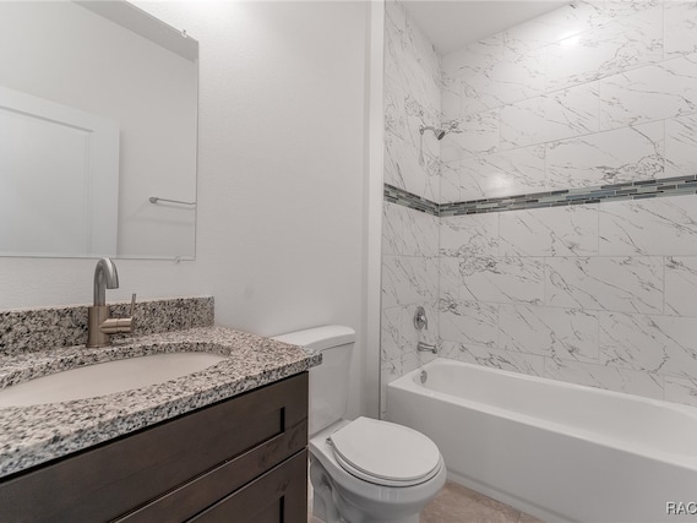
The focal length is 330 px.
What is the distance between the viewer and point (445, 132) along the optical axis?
8.49ft

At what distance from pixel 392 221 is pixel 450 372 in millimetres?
1206

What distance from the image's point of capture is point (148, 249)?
3.61 ft

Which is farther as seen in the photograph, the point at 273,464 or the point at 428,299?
the point at 428,299

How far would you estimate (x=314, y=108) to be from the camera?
1.68m

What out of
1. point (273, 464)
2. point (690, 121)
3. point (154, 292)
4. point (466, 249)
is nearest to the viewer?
point (273, 464)

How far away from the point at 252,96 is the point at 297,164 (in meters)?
0.33

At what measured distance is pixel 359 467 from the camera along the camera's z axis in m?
1.17

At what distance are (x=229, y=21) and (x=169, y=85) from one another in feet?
1.27

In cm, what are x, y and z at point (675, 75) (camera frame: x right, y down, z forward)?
(180, -102, 173)

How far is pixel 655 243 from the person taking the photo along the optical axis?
1776 millimetres

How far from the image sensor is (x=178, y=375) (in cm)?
94

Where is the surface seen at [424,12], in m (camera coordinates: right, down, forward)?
(0.52, -1.69, 2.22)

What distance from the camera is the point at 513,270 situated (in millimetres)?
2242

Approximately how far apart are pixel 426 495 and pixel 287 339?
75 centimetres

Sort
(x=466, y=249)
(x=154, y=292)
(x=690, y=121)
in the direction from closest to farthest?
1. (x=154, y=292)
2. (x=690, y=121)
3. (x=466, y=249)

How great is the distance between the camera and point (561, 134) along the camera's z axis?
2.07 meters

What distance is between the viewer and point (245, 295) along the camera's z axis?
1361 mm

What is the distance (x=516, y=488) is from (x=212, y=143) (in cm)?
205

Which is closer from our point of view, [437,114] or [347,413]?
[347,413]

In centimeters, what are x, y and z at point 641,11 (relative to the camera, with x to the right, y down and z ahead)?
(170, -145, 183)

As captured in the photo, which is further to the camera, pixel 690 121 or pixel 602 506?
pixel 690 121

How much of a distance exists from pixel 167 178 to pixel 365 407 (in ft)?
5.23
